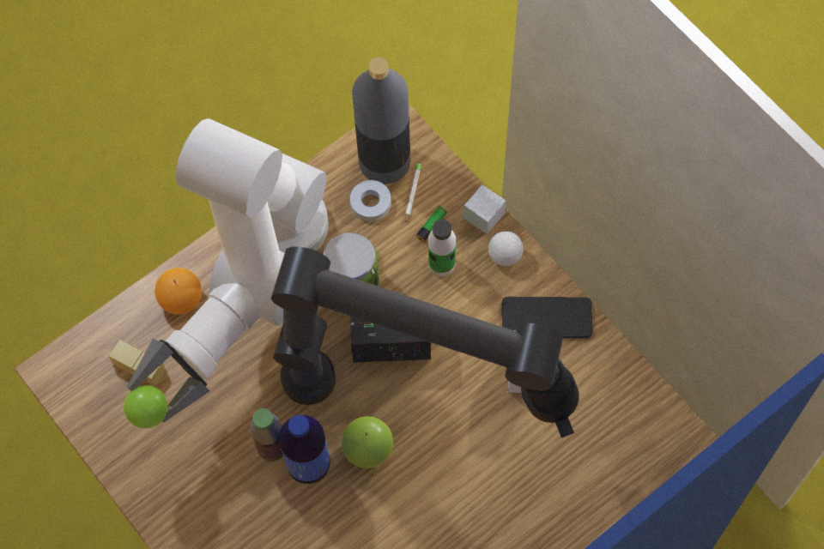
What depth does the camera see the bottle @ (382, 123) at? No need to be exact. 2.5 meters
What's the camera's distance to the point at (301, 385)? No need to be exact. 2.5 meters
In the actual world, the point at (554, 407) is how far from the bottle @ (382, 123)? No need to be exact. 0.5 meters
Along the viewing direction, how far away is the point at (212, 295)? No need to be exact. 2.4 meters
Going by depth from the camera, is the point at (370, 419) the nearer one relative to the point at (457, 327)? no
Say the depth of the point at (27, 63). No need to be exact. 3.8 meters
